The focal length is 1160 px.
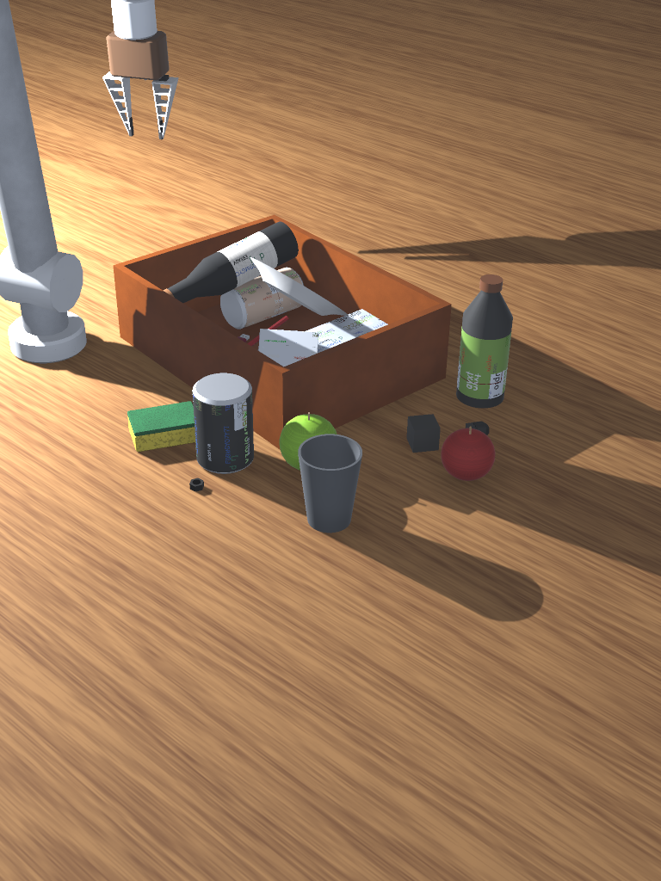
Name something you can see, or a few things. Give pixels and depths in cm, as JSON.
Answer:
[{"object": "sponge", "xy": [162, 426], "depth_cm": 151.3}]

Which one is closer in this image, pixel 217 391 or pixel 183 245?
pixel 217 391

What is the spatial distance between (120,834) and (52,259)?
0.89 meters

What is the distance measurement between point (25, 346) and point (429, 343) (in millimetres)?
585

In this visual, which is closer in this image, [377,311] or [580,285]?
[377,311]

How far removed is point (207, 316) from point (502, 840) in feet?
3.38

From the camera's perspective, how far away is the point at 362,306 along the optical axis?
1758 mm

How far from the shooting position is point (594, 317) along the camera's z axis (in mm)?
1846

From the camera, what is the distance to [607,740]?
3.684ft

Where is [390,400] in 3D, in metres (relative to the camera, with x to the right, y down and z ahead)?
(0.083, -0.056, 1.623)

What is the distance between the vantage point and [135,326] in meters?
1.72

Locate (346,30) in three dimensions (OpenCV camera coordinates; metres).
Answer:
(0.045, -1.147, 3.254)

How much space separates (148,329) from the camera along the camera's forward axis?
1692mm

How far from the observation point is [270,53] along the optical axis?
3053 mm

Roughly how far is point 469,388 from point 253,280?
1.302 ft

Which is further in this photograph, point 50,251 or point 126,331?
point 126,331

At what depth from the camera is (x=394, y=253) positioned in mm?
2037

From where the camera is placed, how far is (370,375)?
1.57 metres
